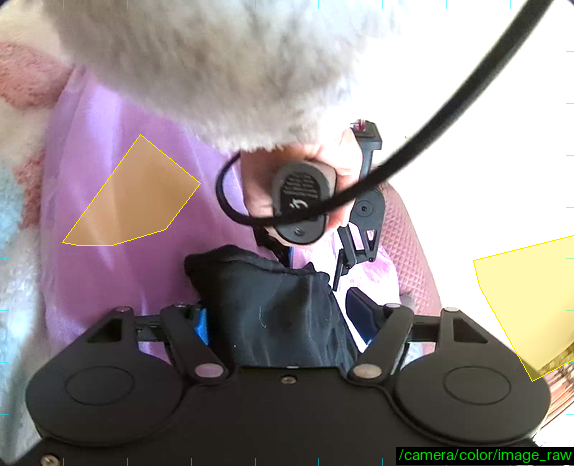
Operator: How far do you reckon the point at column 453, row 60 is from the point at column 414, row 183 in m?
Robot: 1.50 meters
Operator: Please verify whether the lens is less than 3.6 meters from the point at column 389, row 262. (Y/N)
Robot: Y
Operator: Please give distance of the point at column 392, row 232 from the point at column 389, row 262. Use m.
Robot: 0.46 meters
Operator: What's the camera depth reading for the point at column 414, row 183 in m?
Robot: 2.26 meters
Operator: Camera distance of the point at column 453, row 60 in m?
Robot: 1.96 meters
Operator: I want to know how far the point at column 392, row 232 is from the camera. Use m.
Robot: 2.08 meters
